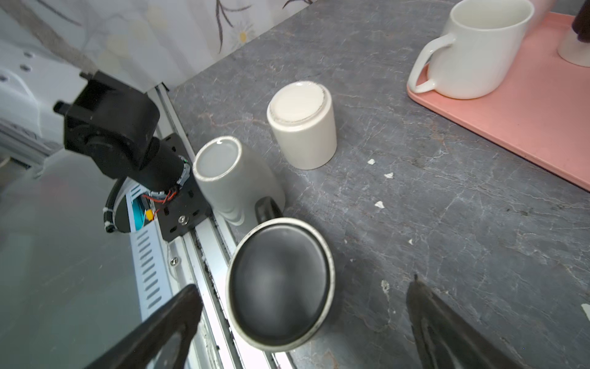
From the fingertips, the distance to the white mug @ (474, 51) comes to 317 millimetres.
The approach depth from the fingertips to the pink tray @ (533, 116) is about 203 millimetres.
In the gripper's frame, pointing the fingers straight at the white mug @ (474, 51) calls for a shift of 206 millimetres to the right and 101 millimetres up.
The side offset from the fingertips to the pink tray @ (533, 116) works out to 296 millimetres to the right.
